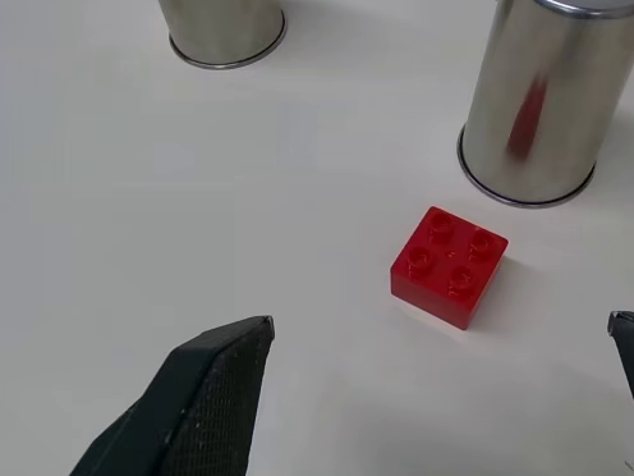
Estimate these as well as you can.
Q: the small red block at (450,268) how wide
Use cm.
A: ~3.2 centimeters.
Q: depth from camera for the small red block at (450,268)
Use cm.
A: ~17.6 centimeters.
